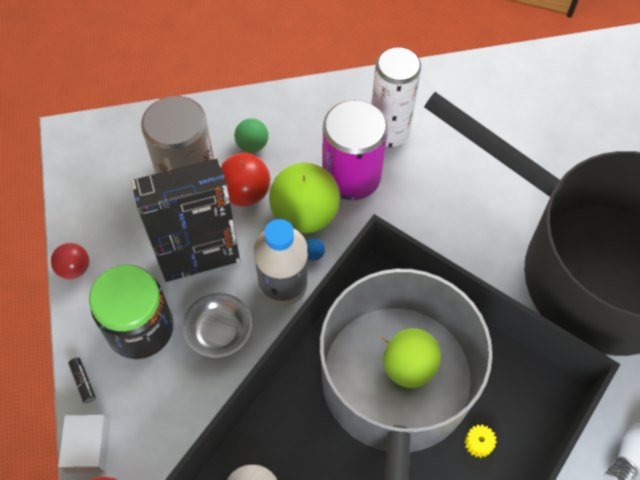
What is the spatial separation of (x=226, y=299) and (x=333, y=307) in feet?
0.499

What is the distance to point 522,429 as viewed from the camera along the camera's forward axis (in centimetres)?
85.6

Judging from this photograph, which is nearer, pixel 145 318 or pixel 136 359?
pixel 145 318

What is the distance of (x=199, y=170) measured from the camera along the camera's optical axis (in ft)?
2.644

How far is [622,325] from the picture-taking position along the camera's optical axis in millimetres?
823

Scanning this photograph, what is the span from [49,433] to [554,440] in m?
1.094

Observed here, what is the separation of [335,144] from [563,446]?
0.396 m

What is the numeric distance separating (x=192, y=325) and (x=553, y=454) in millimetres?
411

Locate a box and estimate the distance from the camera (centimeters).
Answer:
(188, 219), 83.0 centimeters

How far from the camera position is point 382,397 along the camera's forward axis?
867 millimetres

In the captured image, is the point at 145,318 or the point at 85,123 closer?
the point at 145,318

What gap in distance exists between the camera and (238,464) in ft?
2.745

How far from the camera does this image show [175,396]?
87.3 centimetres

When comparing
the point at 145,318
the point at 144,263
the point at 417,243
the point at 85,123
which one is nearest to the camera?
the point at 145,318

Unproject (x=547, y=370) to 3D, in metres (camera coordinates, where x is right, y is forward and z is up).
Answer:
(0.250, 0.887, -0.144)

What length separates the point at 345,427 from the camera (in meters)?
0.844

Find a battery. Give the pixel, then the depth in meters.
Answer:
[82,380], 0.866 meters

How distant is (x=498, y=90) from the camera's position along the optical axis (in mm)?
1071

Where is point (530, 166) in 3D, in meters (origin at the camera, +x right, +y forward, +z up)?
(0.227, 0.871, 0.079)
